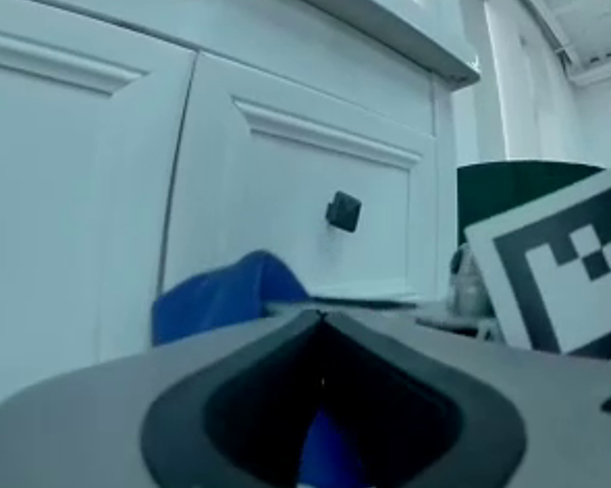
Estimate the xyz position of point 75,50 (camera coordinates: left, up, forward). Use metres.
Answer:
(0.157, 0.119, 0.156)

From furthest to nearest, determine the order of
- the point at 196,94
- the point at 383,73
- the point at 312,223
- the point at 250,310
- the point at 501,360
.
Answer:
the point at 383,73 → the point at 312,223 → the point at 196,94 → the point at 250,310 → the point at 501,360

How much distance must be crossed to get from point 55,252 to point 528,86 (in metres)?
3.31

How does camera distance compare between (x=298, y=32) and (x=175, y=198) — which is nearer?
(x=175, y=198)

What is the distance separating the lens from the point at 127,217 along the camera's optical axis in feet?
0.63

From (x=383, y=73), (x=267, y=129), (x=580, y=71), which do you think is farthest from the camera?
(x=580, y=71)

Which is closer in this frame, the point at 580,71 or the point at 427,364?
the point at 427,364

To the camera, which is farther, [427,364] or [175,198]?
[175,198]

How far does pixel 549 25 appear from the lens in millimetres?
2230

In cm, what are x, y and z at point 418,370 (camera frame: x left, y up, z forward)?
(-2.7, -3.2, 7.6)

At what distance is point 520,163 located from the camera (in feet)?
1.76

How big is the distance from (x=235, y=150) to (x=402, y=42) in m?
0.25

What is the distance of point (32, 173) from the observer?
0.521 ft

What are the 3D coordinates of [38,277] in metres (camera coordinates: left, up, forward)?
(0.165, -0.029, 0.167)

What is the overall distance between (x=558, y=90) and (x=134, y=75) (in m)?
3.98

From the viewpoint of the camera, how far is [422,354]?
83 mm

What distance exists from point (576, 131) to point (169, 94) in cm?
442.0

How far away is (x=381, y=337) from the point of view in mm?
94

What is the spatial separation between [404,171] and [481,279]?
0.849 feet

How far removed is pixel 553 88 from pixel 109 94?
380.5 cm

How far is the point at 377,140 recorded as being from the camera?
0.986 feet

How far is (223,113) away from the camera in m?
0.22

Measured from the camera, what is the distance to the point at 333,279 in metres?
0.29
